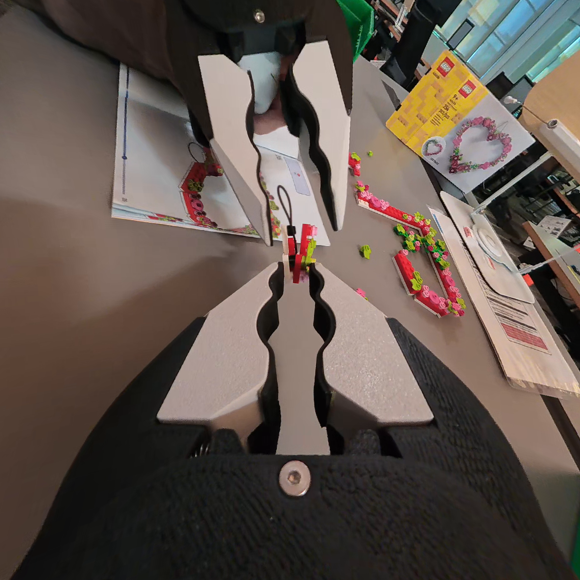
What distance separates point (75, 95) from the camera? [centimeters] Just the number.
20.0
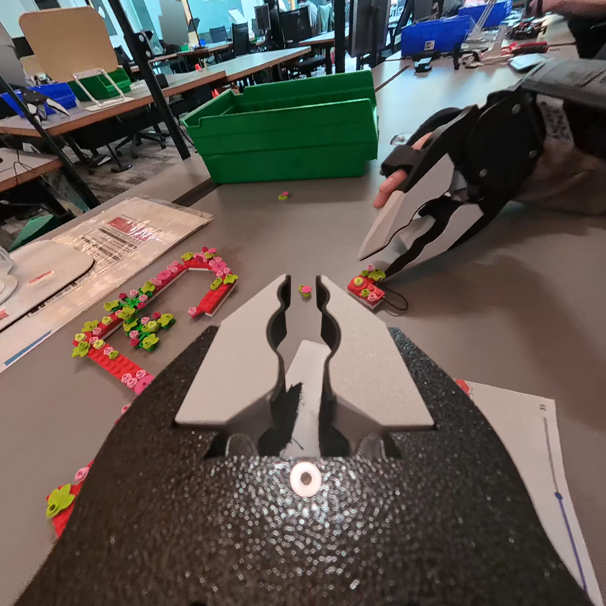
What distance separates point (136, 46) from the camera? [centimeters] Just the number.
44.4
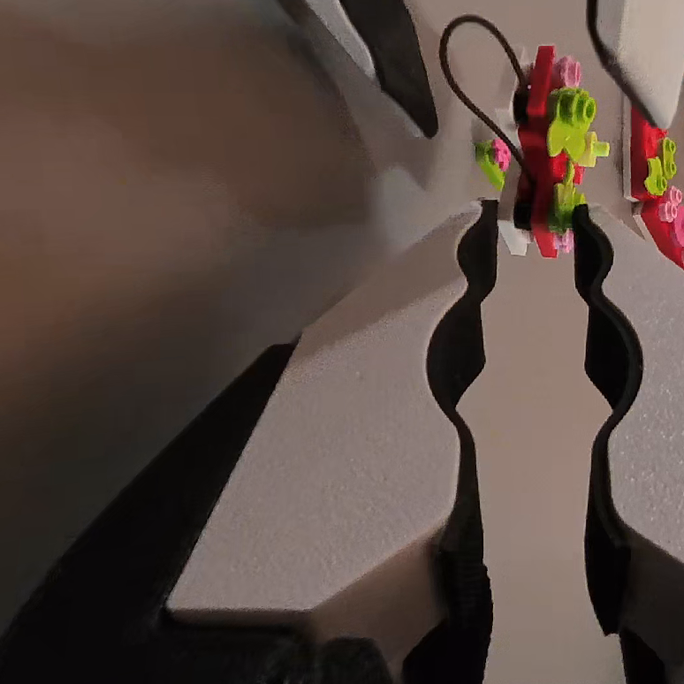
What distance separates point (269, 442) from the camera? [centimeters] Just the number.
8.8
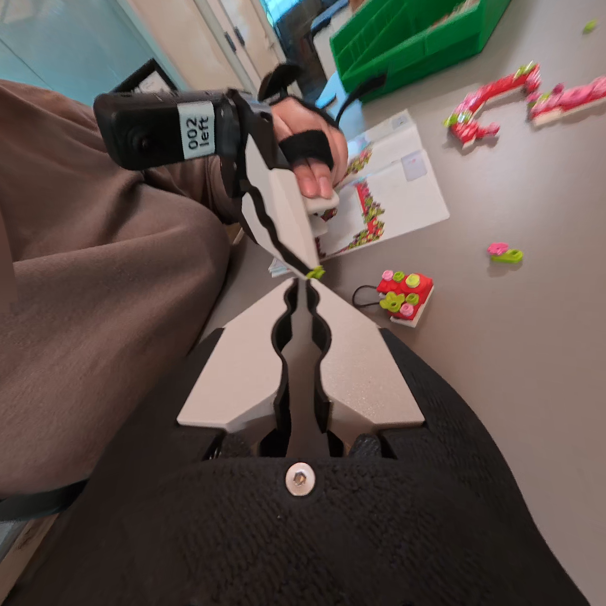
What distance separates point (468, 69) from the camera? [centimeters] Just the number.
32.7
